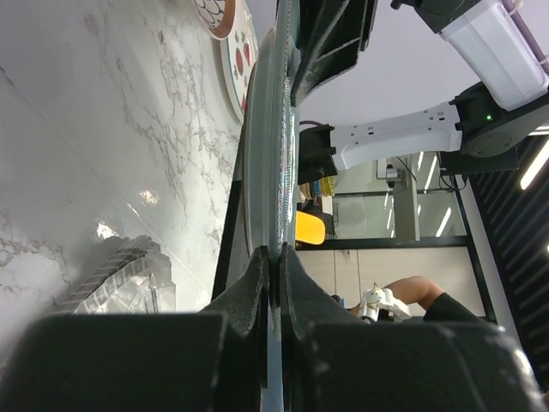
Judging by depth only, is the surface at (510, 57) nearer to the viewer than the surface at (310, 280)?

nope

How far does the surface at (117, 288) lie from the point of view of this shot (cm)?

Approximately 20.8 centimetres.

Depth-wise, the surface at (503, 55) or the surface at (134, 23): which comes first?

the surface at (134, 23)

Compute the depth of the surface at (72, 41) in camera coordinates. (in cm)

19.7 centimetres or so.

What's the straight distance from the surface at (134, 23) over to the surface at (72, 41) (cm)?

About 8.0 centimetres, straight-line.

